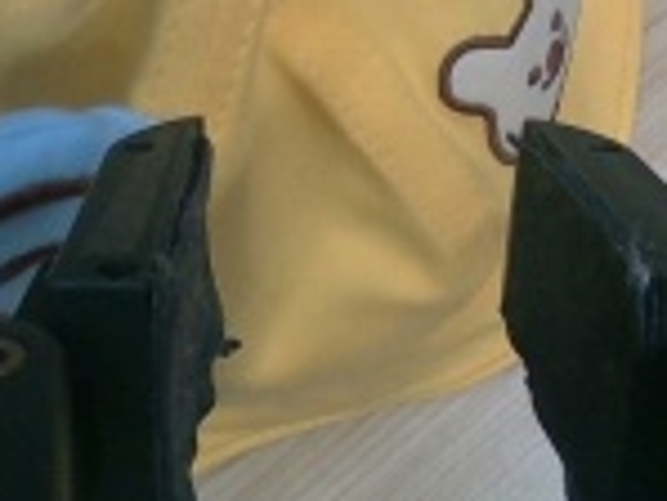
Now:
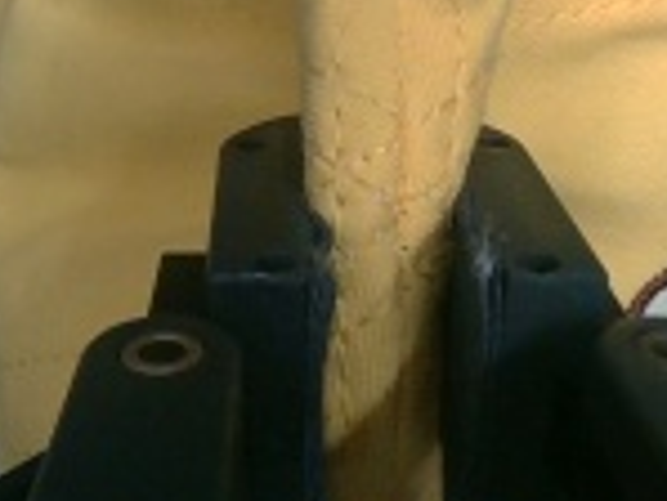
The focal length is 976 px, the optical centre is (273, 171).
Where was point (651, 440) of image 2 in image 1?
on the gripper
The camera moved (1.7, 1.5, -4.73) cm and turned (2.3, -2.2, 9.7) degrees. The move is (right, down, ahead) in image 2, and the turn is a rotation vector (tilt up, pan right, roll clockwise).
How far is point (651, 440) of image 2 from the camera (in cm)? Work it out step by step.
Match in image 1: it moves with the camera, so can't triangulate
Estimated depth ≈ 6.4 cm
